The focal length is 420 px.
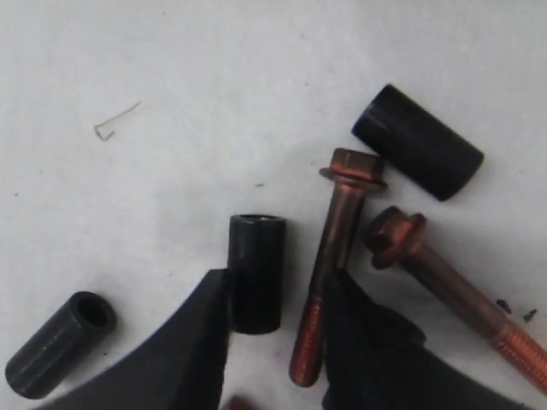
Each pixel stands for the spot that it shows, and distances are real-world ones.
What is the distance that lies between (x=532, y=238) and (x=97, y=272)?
5.73 inches

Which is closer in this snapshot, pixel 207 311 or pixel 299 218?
pixel 207 311

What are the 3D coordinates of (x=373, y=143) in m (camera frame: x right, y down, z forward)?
(0.029, -0.013, 0.123)

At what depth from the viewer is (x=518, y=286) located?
13.1 centimetres

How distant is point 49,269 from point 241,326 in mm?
78

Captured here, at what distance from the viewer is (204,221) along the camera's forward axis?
0.476 ft

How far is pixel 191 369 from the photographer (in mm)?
70

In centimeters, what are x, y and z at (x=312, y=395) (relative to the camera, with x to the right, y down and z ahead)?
(1.2, 6.9, 14.0)

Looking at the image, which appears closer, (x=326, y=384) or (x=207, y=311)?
(x=207, y=311)

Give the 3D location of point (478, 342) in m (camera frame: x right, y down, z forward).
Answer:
(0.064, 0.049, 0.133)

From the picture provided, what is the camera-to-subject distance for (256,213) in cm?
14.2

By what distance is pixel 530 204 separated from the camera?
130mm

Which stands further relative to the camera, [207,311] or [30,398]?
[30,398]

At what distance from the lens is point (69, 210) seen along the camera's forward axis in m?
0.152

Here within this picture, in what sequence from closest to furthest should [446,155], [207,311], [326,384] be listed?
[207,311] < [446,155] < [326,384]

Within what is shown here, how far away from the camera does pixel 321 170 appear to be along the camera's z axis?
13.1 centimetres

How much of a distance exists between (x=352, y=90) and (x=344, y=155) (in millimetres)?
26

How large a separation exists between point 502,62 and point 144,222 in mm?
129

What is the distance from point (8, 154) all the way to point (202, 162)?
0.074 metres

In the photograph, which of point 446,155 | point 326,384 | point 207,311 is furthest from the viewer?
point 326,384

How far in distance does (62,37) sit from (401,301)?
0.149 m

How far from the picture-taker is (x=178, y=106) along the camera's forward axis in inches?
5.73

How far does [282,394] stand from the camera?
14.2 centimetres
